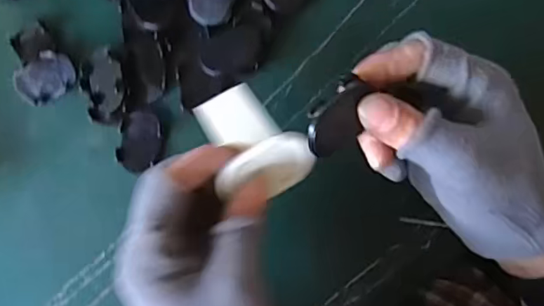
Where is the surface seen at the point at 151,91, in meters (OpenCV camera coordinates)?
(-0.084, -0.043, 0.354)

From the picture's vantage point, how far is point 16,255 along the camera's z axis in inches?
14.18

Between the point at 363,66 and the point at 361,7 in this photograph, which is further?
the point at 361,7

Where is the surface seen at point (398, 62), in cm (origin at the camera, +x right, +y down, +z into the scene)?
(6.1, -4.4, 24.9)

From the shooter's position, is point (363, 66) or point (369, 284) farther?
point (369, 284)

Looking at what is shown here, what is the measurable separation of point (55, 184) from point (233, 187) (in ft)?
0.54

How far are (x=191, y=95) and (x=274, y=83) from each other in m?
0.06

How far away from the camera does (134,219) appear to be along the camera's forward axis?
0.814 feet

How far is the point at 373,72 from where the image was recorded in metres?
0.25

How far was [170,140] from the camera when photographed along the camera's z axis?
1.152ft

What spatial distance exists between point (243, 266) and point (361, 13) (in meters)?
0.20

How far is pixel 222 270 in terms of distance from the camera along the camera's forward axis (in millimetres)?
239

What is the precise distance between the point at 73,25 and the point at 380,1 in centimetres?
22.2

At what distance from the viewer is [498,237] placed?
0.26 meters

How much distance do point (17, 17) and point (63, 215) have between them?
14.9 centimetres

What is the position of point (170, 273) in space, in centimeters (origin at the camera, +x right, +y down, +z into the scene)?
(-4.7, 5.5, 23.5)

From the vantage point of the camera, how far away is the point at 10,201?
35.8 centimetres

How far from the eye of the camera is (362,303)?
33.8cm

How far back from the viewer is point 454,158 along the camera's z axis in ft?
0.79

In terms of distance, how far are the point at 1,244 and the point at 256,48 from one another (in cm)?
22.7

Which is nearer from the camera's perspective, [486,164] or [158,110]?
[486,164]
